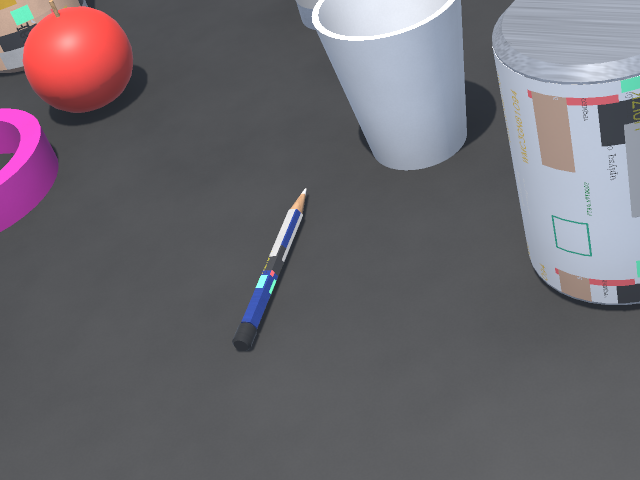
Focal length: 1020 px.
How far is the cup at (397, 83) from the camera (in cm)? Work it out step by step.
True size ~ 5.7 cm
Opposite edges: (342, 86), (464, 80)
Apparent size = sqrt((464 - 342)**2 + (86 - 80)**2) = 122 px
Distance from the camera = focal length * true size / apparent size = 1020 * 5.7 / 122 = 47.7 cm
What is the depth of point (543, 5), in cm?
36.1
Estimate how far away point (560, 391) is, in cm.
37.0
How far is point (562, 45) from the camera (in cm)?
33.8
